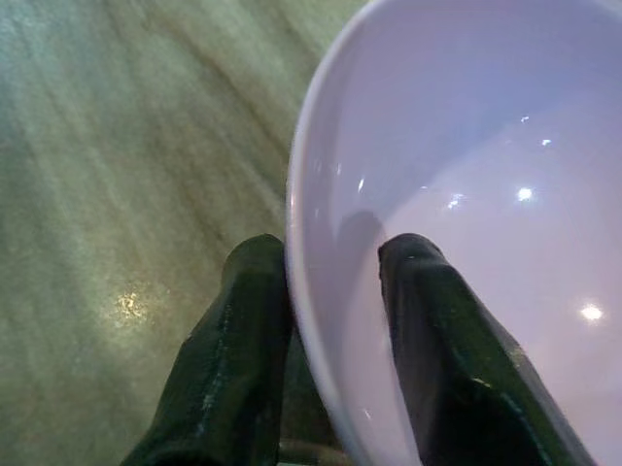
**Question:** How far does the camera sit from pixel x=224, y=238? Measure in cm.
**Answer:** 12.9 centimetres

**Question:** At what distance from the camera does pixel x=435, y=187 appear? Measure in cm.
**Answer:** 13.5 centimetres

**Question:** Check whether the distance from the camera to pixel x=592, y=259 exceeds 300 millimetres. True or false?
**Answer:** false

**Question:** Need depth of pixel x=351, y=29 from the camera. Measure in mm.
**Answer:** 90 millimetres

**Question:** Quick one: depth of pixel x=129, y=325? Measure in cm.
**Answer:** 11.5 centimetres

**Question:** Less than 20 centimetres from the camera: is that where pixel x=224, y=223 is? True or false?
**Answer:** true

